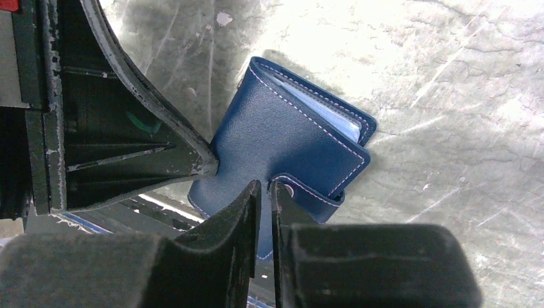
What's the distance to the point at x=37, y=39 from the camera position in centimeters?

8.1 cm

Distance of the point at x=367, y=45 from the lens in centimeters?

13.2 cm

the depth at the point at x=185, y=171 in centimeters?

15.8 cm

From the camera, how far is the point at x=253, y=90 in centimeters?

14.1 cm

